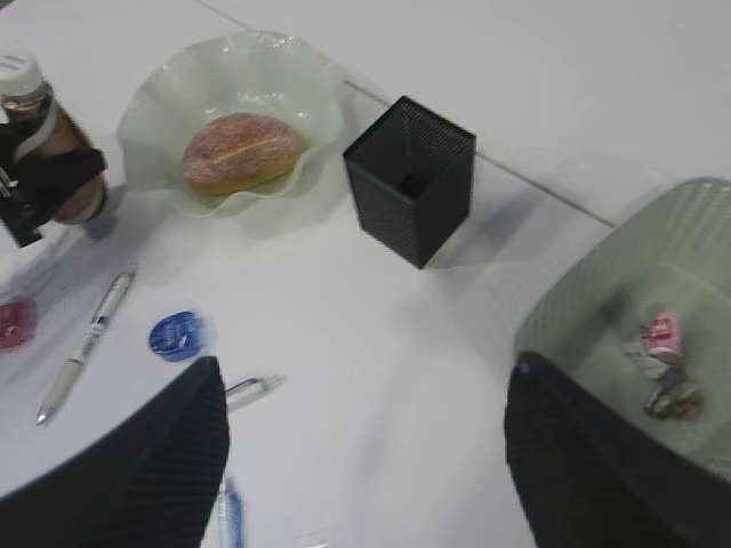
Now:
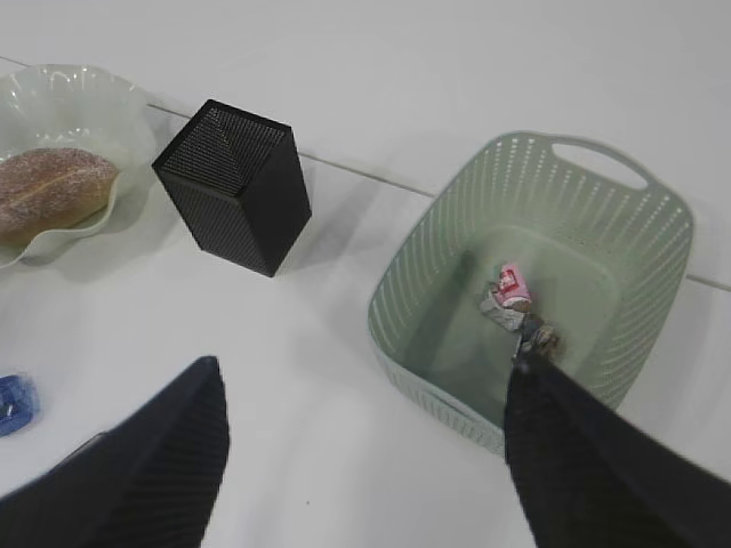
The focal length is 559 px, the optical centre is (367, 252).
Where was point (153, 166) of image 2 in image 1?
[344, 154]
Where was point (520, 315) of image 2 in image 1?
[664, 366]
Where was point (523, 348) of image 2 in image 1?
[659, 401]
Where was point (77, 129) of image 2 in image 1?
[273, 93]
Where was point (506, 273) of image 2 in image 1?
[662, 321]
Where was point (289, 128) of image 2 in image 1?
[474, 137]
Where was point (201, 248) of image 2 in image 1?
[362, 228]
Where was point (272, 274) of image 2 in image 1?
[421, 267]
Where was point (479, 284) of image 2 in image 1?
[626, 323]
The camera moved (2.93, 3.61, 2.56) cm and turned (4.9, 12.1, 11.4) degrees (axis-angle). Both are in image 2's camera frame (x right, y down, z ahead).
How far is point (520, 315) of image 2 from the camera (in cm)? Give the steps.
In image 1: (664, 366)
Lens distortion: small
Without the rotation = (664, 366) rotated by (-4.9, -12.1, -11.4) degrees = (549, 358)
Parallax in y = 358 - 315 = 43 px
Pixels from centre = 358 - 252 = 106 px
Depth = (focal length * move down - pixels from centre * move ahead) / parallax = (559 * 3.61 - 106 * 2.56) / 43 = (2017.99 - 271.36) / 43 = 1746.63 / 43 = 40.6 cm
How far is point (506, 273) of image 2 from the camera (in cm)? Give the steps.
In image 1: (662, 321)
Lens distortion: small
Without the rotation = (662, 321) rotated by (-4.9, -12.1, -11.4) degrees = (538, 318)
Parallax in y = 318 - 273 = 45 px
Pixels from centre = 318 - 252 = 66 px
Depth = (focal length * move down - pixels from centre * move ahead) / parallax = (559 * 3.61 - 66 * 2.56) / 45 = (2017.99 - 168.96) / 45 = 1849.03 / 45 = 41.1 cm
